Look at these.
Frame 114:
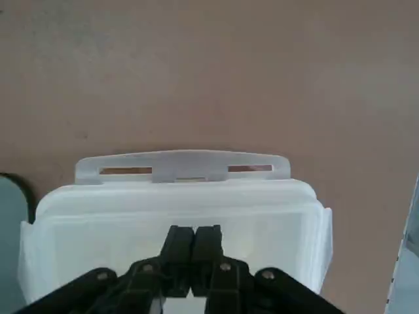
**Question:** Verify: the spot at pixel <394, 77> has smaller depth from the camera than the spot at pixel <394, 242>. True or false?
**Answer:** true

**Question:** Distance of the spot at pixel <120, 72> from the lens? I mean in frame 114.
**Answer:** 10.7 inches

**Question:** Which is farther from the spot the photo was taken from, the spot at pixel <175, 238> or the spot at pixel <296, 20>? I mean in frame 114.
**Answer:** the spot at pixel <296, 20>

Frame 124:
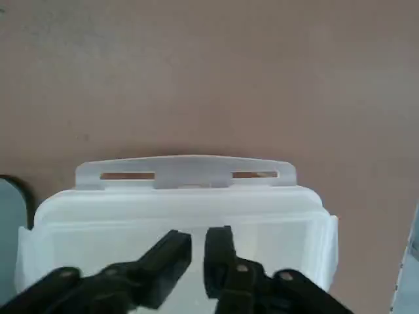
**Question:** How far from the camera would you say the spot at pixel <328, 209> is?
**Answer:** 13.9 inches

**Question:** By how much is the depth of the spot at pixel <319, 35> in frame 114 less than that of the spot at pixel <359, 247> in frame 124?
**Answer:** 2.6 inches

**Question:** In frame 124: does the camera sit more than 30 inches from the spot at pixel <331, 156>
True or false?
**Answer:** false

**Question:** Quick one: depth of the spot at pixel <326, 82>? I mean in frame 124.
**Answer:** 12.5 inches

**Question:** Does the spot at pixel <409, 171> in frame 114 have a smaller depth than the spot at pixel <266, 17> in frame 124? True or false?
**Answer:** false

